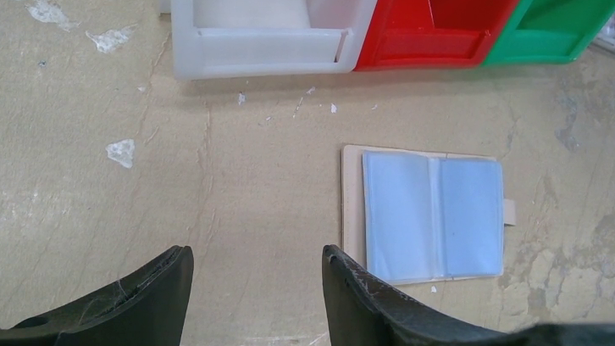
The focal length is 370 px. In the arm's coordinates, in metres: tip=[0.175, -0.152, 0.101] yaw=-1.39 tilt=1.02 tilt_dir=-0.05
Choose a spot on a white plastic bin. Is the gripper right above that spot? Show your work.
White plastic bin: at (250, 31)
Going straight down, the gripper lands at: (211, 250)
Gap right in the picture ≈ 0.008 m
Gap up in the picture ≈ 0.124 m
Picture right, in the arm's axes = (cos(yaw), sin(yaw)) = (cos(-1.39), sin(-1.39)) = (0.180, -0.984)
Picture up, in the arm's axes = (-sin(yaw), cos(yaw)) = (0.984, 0.180)
Move = gap right · picture right + gap up · picture up = 0.008 · (0.180, -0.984) + 0.124 · (0.984, 0.180) = (0.123, 0.014) m
Target = tip + move = (0.175, -0.152) + (0.123, 0.014) = (0.298, -0.138) m
Distance to move = √(0.123² + 0.014²) = 0.124 m
Lined up (within 0.02 m)? 0.124 ≥ 0.02, so no
